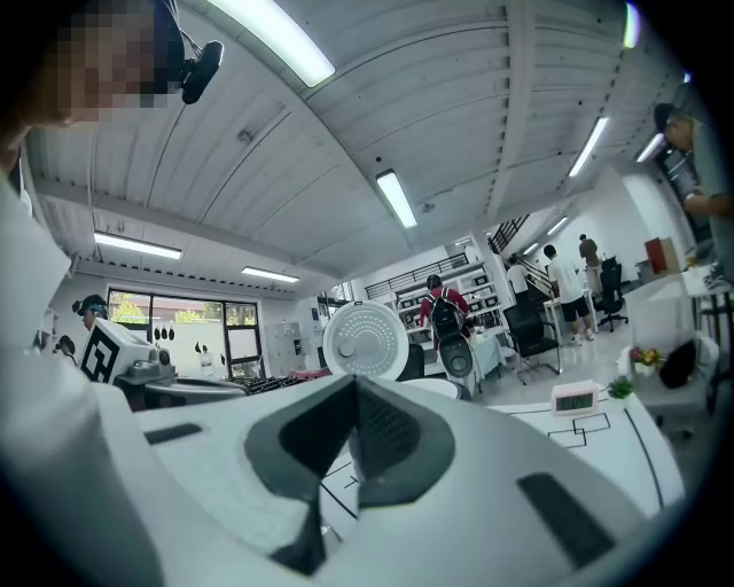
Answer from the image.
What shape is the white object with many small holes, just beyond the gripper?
It is round, like a disc.
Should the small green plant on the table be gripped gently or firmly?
Gently
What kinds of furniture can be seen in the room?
Chairs, tables and shelves
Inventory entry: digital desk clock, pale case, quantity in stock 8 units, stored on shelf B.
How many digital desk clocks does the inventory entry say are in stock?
The entry says 8 units are in stock.
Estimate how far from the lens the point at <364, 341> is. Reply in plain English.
From the lens, the point at <364, 341> is about 0.50 m away.
